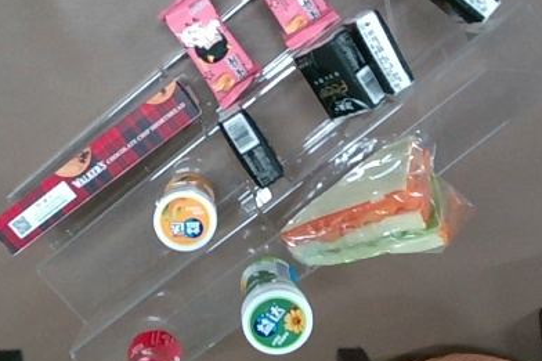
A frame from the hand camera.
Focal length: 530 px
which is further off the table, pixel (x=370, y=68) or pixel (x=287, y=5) pixel (x=370, y=68)
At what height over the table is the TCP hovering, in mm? 473
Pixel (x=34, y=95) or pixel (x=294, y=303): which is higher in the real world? pixel (x=294, y=303)
